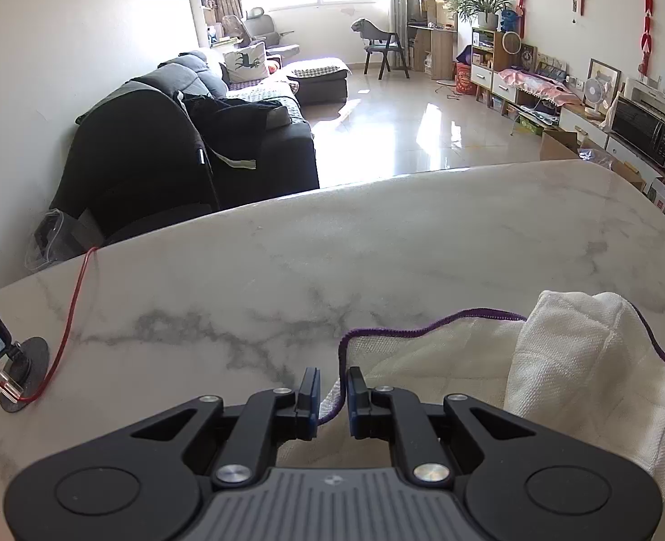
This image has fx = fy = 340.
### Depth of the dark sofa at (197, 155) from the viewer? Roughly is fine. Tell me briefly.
72 cm.

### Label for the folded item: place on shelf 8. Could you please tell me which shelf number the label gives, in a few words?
Shelf 8

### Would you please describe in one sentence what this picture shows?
A dark gripper reaches over a marble-patterned tabletop toward a pale cloth with purple edging, with a bright living room in the background.

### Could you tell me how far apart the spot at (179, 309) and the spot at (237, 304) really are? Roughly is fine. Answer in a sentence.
It comes to 5 cm.

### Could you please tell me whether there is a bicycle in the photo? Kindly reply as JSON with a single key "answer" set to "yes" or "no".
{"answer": "no"}

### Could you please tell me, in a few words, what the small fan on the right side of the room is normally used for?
Blowing air to cool people

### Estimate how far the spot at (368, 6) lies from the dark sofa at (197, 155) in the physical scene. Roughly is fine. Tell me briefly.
Straight line: 450 cm.

